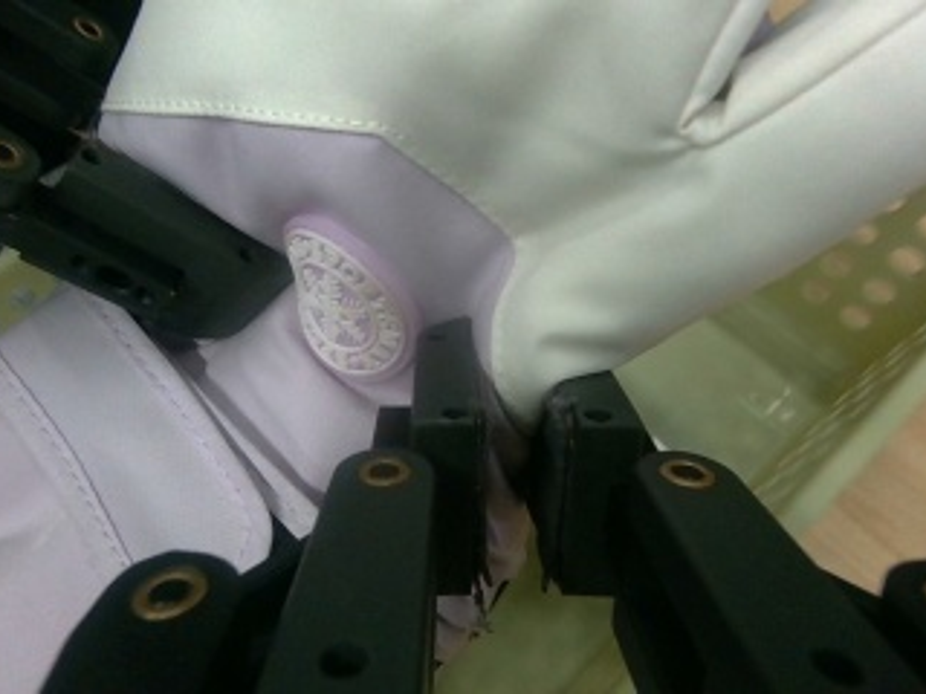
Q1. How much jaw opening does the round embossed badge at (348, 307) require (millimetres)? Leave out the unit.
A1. 17

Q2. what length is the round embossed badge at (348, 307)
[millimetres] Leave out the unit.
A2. 28

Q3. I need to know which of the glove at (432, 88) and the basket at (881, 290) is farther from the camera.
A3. basket

